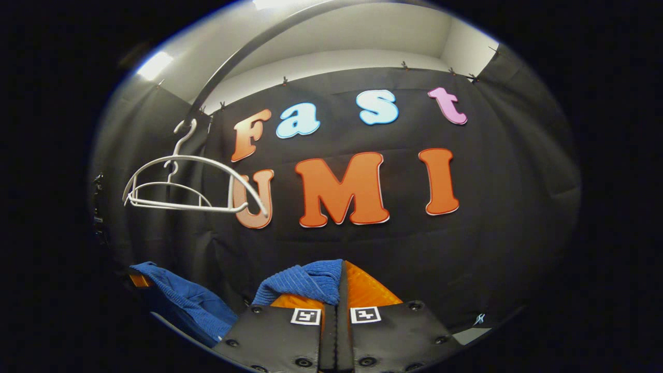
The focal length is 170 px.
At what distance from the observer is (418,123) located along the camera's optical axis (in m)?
0.602

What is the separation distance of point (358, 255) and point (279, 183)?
0.491m

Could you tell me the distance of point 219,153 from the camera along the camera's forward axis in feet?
2.704

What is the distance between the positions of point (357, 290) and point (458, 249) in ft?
2.360

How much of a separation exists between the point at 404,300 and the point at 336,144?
87.2cm

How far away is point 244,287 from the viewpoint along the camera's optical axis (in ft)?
2.724

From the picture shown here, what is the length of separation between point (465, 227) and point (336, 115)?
0.811m

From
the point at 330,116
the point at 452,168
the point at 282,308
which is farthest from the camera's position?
the point at 330,116

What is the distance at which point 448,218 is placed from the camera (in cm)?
54.8

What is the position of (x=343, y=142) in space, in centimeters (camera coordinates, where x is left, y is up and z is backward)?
(-4.6, 22.8, -66.8)

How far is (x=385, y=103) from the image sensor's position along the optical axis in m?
0.649

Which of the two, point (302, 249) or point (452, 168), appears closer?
point (452, 168)

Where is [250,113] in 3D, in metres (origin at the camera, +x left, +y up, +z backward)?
(0.502, 0.529, -0.821)

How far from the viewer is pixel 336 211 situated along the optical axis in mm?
650

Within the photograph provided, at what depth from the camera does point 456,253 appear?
52.3 centimetres

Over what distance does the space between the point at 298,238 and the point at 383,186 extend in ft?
1.458

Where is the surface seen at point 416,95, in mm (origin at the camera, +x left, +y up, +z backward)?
(-421, 541, -623)

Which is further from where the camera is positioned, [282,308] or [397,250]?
[397,250]

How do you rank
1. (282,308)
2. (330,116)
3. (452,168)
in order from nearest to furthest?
(282,308) → (452,168) → (330,116)

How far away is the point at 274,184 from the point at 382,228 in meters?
0.514

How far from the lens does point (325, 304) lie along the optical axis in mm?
76

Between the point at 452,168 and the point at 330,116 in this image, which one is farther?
the point at 330,116

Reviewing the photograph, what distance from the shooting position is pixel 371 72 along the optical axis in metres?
0.704
